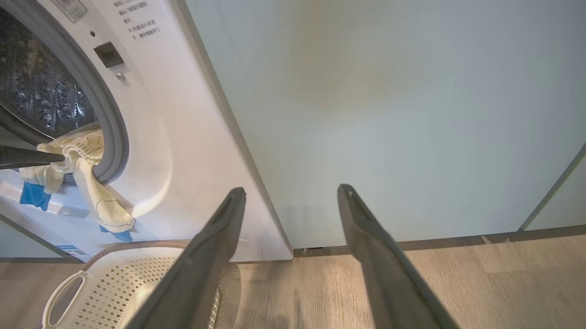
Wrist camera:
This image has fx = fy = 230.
Operator: Determine the distance from the point at 474,151 to the point at 345,277.
A) 595 mm B) 348 mm
Robot: B) 348 mm
Operator: Determine the distance from the point at 380,213 to the point at 207,95.
A) 304 mm B) 606 mm
Robot: A) 304 mm
Operator: Determine the distance from the point at 279,181 to the point at 270,100.
A) 264 mm B) 124 mm C) 563 mm D) 58 mm
Robot: B) 124 mm
Operator: distance from camera to the point at 198,171?
A) 308 mm B) 145 mm C) 212 mm
Robot: A) 308 mm
Operator: Which one is farther, camera-wise: the point at 207,95 or the point at 474,151?
A) the point at 474,151 B) the point at 207,95
Robot: A) the point at 474,151
Operator: Depth of the point at 345,277 from the viewer?
A) 209 mm B) 715 mm C) 474 mm D) 314 mm
Robot: C) 474 mm
Operator: Please tell me the depth of the point at 270,100 as seen from the camera.
A) 383 mm B) 230 mm
Robot: B) 230 mm
Operator: how far away is the point at 380,213 from the camera in this shot
A) 1391 mm B) 708 mm C) 360 mm D) 183 mm
Robot: C) 360 mm
